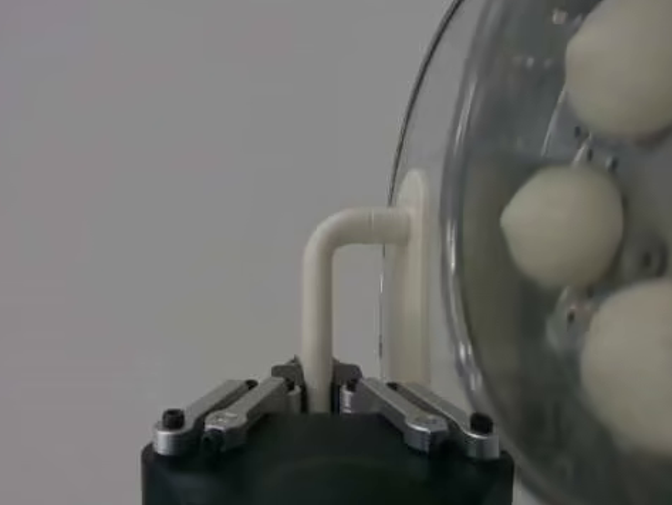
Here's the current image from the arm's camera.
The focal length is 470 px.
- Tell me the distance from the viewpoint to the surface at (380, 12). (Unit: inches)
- 22.1 inches.
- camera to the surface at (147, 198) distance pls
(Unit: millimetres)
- 528 millimetres.
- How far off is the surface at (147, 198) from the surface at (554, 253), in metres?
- 0.429 metres.
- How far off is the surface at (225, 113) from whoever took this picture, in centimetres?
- 54.3 centimetres.
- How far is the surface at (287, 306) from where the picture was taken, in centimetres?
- 54.4 centimetres.
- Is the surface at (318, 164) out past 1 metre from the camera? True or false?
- False.
